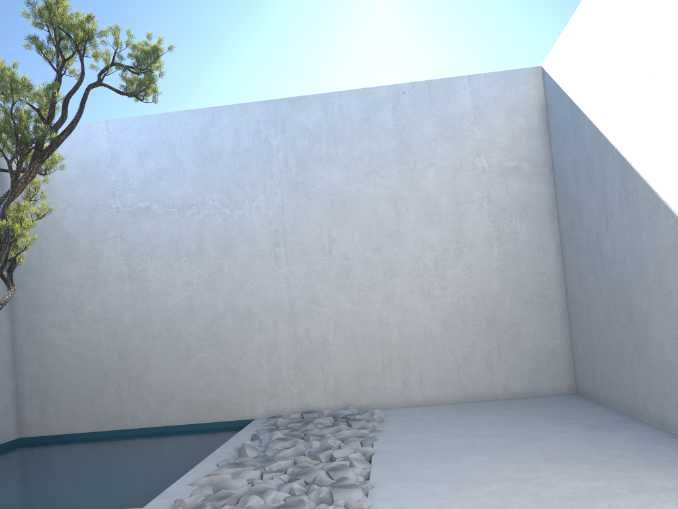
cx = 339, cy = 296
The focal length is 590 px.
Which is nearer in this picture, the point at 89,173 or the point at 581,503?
the point at 581,503

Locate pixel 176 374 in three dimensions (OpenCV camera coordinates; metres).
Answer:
(-1.42, 0.68, 5.12)

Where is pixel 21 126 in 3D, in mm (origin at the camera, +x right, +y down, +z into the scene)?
(-1346, -723, 2483)

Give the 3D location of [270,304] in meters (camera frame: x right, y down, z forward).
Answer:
(-0.59, 0.06, 5.07)

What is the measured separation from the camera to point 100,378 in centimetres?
518

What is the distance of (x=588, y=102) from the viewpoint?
13.0 feet

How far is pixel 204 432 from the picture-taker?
489 cm

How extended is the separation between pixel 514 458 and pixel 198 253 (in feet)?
10.7

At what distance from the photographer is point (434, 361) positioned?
494 centimetres

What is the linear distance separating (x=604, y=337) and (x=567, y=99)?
5.87 ft

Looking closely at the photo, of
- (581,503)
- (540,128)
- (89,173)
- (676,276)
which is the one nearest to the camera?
(581,503)

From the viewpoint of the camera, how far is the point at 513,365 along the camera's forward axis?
4881mm

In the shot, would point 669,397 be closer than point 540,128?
Yes

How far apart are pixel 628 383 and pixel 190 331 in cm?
345

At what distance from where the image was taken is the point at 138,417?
5.14m

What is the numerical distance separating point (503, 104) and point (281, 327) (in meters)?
2.67

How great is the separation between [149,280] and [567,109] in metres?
3.69

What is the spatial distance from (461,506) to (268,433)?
6.84 ft

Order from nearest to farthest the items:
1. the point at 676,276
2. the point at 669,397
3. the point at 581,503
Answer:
the point at 581,503
the point at 676,276
the point at 669,397

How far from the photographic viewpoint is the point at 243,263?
16.7ft

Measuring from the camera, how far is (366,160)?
198 inches

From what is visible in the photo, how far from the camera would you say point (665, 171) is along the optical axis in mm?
3020

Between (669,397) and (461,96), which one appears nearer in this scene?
(669,397)
